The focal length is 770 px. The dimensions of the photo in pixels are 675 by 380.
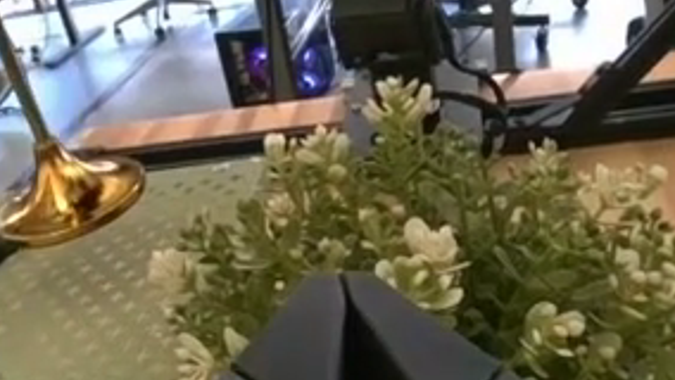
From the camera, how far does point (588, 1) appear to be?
376.4 centimetres

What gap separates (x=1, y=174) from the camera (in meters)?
3.299

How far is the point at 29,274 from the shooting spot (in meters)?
0.370

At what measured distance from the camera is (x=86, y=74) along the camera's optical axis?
428.3cm

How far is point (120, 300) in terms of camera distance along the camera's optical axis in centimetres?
33.6

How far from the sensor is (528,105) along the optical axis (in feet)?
2.303

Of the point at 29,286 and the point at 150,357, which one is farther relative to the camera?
the point at 29,286

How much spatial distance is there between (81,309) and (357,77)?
385mm

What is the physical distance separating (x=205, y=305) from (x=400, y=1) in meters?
0.453

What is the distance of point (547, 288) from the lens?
18.7 centimetres

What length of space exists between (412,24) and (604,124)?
18.4cm

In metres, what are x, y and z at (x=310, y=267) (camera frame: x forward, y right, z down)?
(0.201, -0.008, 0.020)

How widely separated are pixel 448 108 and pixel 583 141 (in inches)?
4.74

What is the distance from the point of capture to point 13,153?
3520 millimetres

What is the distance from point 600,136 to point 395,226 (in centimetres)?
52.0

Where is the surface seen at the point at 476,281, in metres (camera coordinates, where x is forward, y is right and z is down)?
(0.193, 0.034, 0.022)

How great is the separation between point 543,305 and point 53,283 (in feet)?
0.824

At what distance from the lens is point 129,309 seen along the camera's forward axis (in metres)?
0.327

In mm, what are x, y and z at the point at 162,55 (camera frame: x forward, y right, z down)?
(4345, -1008, -771)
